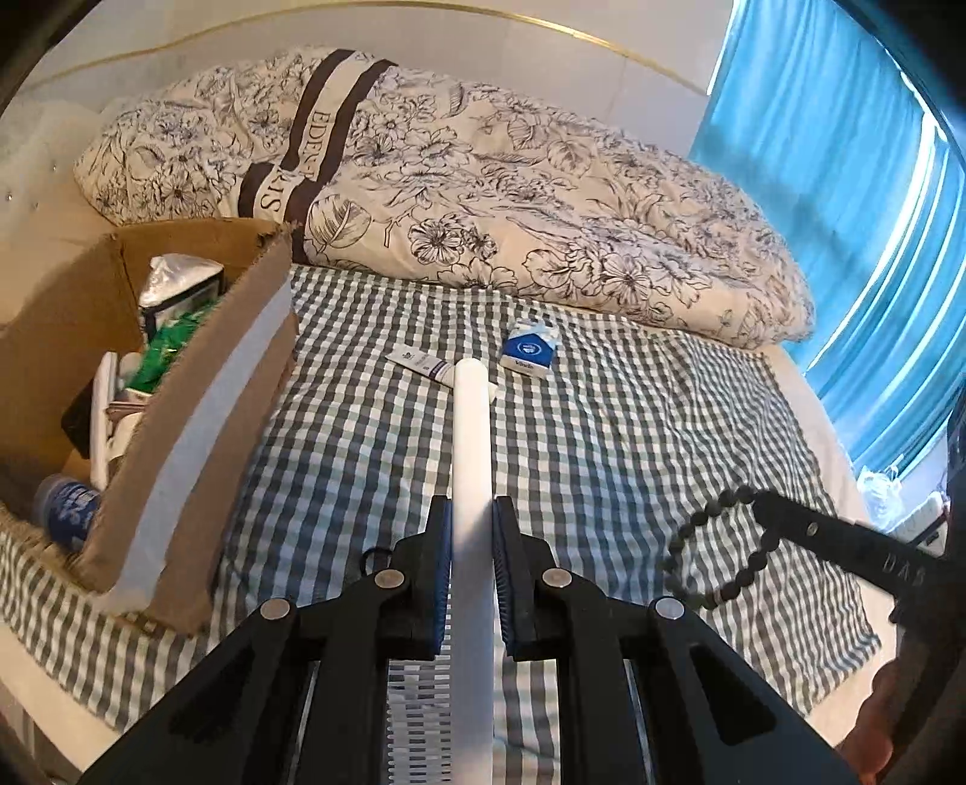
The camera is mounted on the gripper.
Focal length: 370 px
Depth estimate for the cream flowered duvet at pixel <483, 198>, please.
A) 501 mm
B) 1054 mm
A)
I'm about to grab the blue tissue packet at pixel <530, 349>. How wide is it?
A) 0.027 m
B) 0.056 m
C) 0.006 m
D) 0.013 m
B)
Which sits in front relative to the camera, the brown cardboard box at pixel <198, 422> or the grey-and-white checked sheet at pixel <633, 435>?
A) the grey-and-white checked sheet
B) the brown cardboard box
B)
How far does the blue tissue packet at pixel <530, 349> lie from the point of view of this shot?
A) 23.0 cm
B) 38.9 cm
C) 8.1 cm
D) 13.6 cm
B)
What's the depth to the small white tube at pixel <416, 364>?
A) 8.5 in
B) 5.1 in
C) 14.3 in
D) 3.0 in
C)
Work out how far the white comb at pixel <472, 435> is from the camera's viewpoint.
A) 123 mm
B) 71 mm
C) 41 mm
A)
